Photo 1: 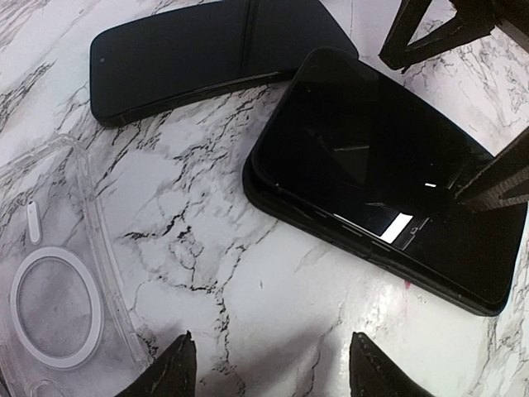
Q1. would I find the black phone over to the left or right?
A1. right

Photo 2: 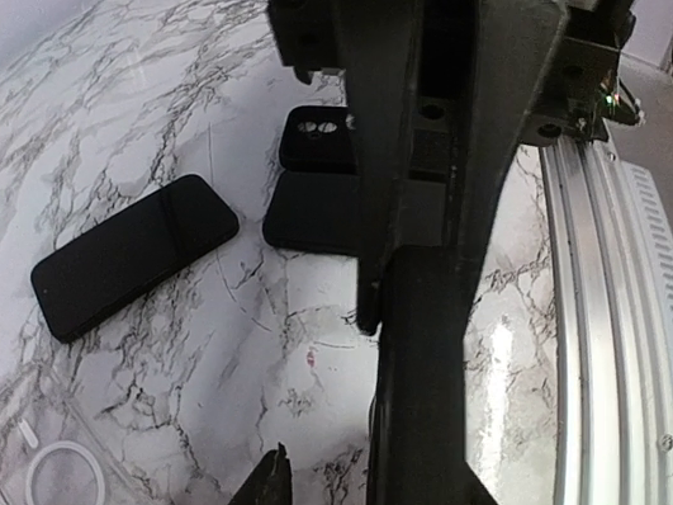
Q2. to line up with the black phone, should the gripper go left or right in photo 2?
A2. left

